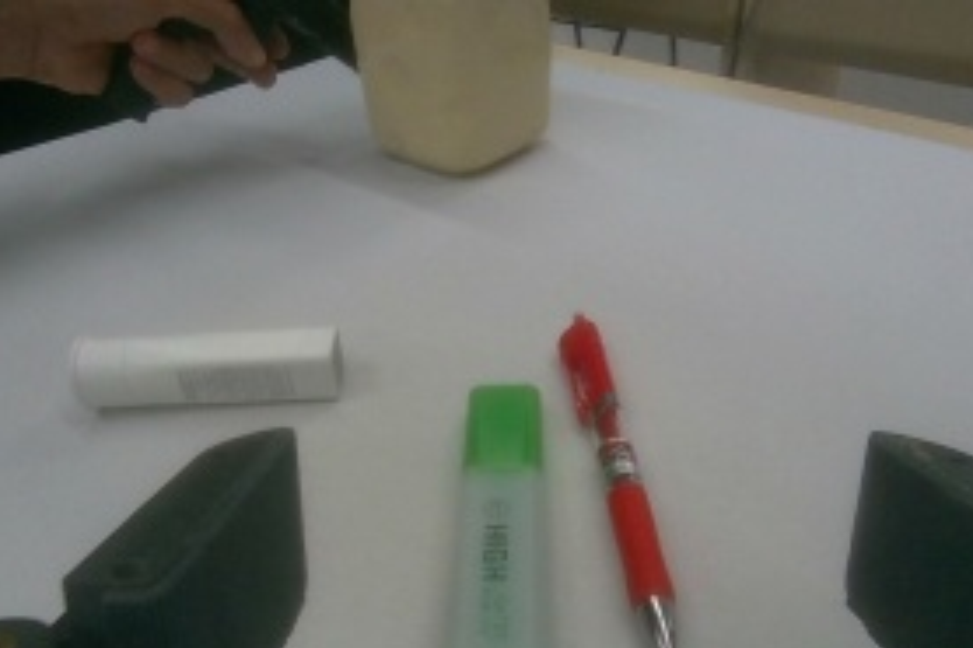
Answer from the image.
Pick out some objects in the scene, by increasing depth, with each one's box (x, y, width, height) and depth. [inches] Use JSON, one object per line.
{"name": "white cylindrical tube", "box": [70, 329, 273, 81], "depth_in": 10.2}
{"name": "beige container", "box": [350, 0, 200, 175], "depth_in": 14.8}

